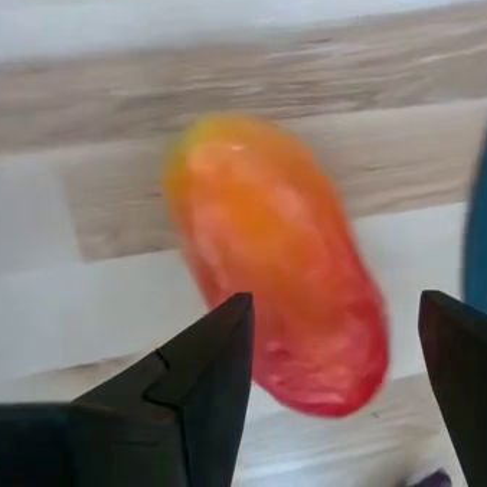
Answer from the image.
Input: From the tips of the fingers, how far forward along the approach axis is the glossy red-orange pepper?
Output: 38 mm.
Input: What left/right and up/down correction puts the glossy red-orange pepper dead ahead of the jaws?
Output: Left by 18 mm and up by 2 mm.
